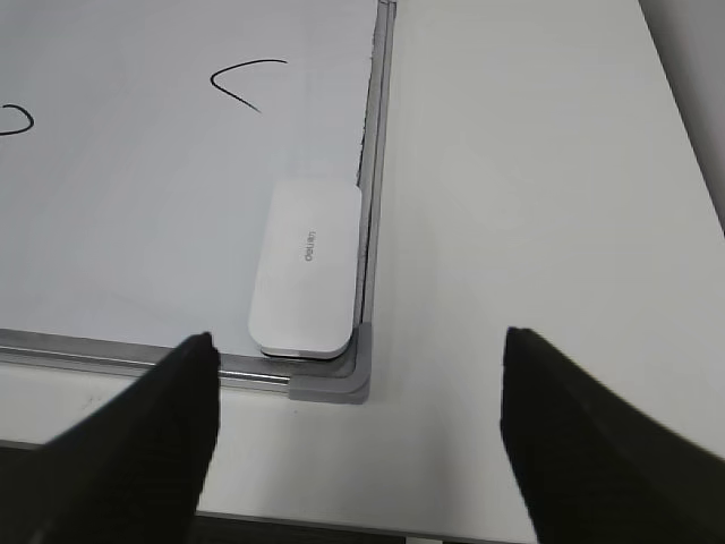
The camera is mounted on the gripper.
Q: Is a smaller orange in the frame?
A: Nope.
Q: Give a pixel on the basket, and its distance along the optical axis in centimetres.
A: No basket in view, so I can't say.
